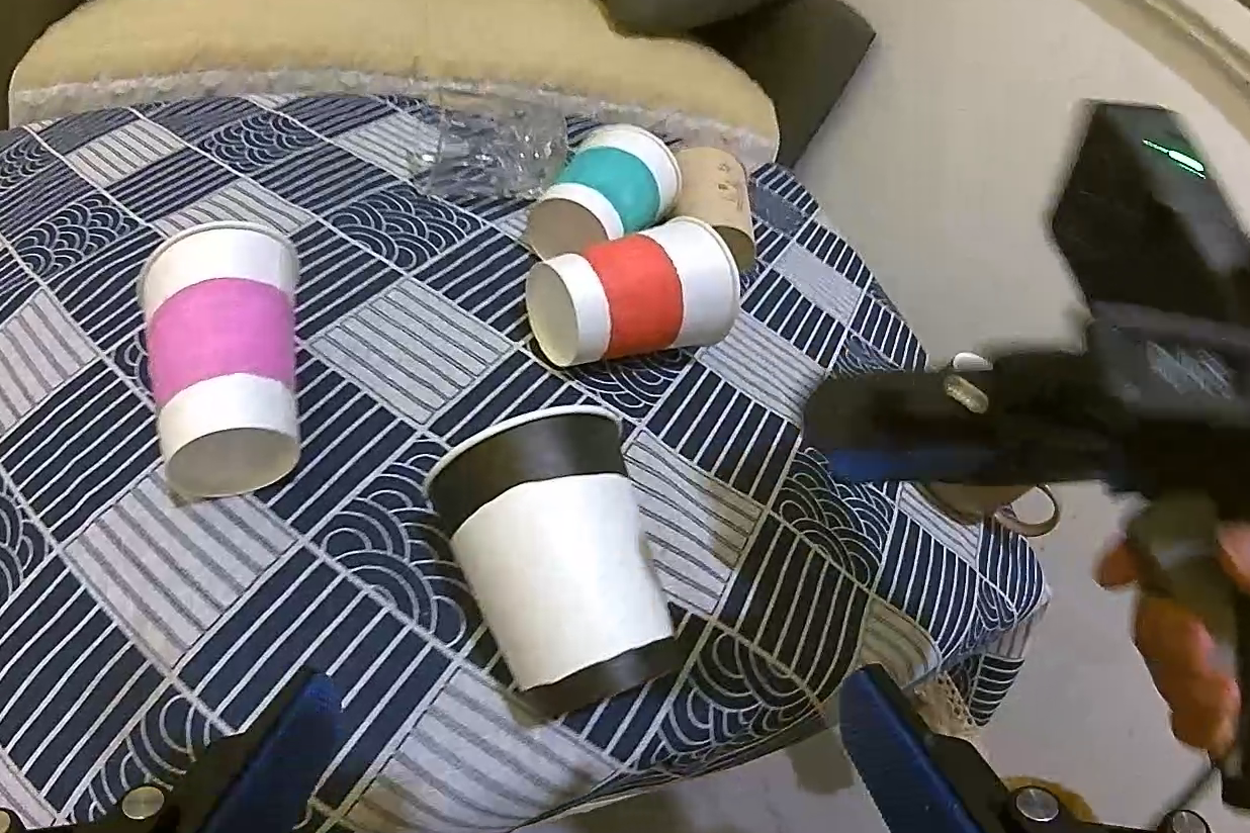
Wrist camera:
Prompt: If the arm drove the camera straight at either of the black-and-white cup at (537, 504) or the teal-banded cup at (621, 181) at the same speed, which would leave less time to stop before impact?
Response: The black-and-white cup.

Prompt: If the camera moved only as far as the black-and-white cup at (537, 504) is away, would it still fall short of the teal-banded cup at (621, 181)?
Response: Yes.

